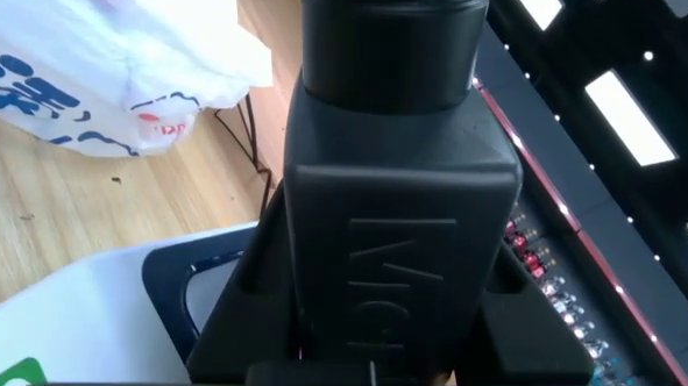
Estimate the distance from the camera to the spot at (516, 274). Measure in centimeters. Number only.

9

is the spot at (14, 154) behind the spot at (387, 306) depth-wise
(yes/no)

Yes.

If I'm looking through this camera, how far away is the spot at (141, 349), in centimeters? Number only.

10

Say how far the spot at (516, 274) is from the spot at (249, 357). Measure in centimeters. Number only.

6

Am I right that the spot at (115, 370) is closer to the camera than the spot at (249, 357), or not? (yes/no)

No.

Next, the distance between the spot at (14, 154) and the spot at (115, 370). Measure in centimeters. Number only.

12

